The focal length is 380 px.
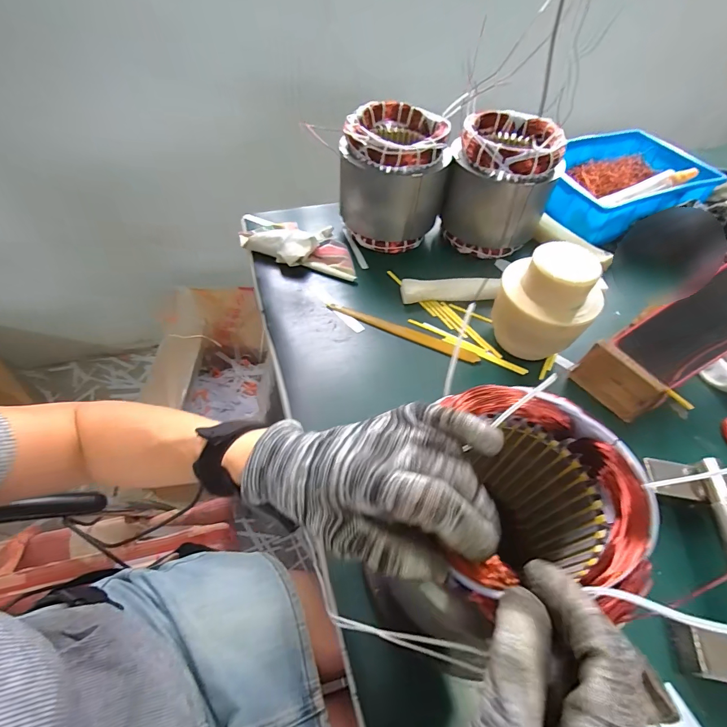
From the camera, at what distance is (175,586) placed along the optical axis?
1.488ft

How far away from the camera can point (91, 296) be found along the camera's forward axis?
1146 millimetres

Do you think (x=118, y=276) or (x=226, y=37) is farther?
(x=118, y=276)

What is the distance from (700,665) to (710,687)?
24 mm

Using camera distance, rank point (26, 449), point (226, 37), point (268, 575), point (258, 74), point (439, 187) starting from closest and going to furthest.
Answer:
point (26, 449), point (268, 575), point (439, 187), point (226, 37), point (258, 74)

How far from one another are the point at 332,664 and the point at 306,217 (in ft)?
2.101

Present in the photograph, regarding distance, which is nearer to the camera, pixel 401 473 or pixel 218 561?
pixel 401 473

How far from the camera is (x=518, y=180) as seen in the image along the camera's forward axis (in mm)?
506

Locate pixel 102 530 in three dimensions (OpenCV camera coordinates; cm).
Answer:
(-37.9, 24.2, 55.5)

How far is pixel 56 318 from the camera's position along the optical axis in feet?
3.727

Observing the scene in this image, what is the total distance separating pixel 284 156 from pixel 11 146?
94.2 centimetres

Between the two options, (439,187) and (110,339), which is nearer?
(439,187)

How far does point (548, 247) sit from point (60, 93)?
1.549 m

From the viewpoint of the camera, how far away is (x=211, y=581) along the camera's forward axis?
471 mm

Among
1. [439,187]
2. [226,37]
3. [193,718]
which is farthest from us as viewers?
[226,37]

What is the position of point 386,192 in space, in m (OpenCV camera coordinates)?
(0.031, -0.233, 0.518)

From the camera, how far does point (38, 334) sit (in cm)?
112.7

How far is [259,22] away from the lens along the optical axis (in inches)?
36.33

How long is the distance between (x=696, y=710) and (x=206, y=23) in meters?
1.434

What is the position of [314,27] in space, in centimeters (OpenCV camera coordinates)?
(-12.0, -82.8, 94.0)

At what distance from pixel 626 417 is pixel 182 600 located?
0.548 meters

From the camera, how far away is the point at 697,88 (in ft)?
3.926

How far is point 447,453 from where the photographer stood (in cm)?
19.9
